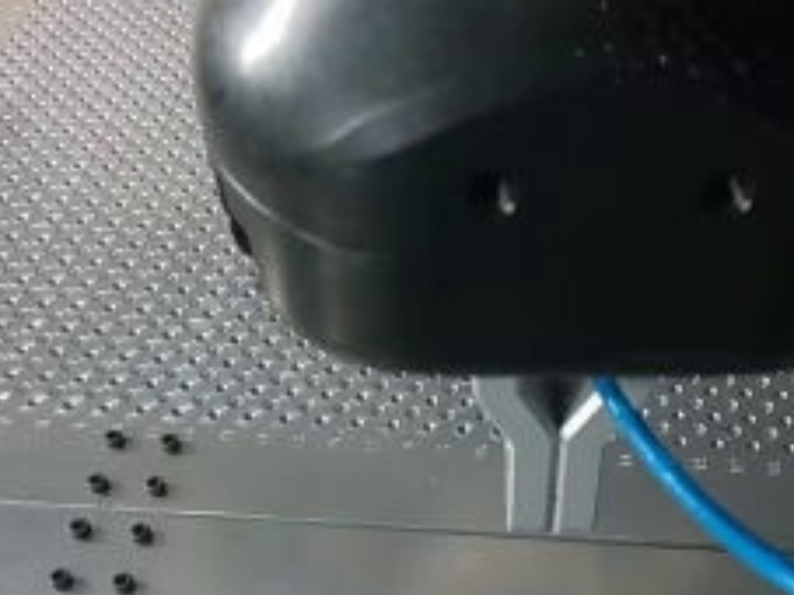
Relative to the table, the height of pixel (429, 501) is 0.0 cm.
